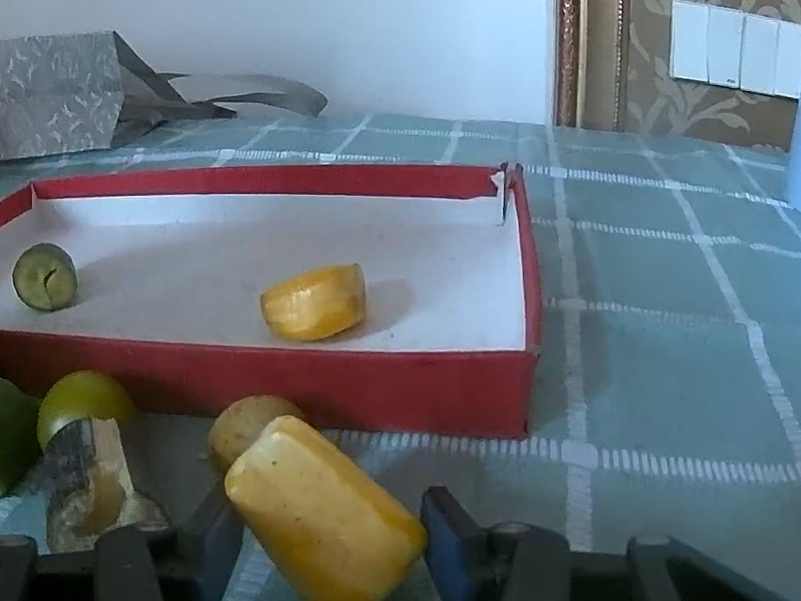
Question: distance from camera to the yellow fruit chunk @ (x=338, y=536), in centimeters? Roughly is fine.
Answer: 12 centimeters.

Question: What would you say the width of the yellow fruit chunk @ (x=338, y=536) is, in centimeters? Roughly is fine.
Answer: 3 centimeters.

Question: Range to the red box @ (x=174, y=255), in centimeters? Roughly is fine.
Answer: 35 centimeters.

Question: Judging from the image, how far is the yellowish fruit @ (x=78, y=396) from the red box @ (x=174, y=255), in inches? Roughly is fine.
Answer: 7 inches.

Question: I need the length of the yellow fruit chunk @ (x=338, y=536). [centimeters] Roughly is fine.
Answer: 4 centimeters.

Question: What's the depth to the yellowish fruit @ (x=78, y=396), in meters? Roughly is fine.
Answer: 0.20 meters.

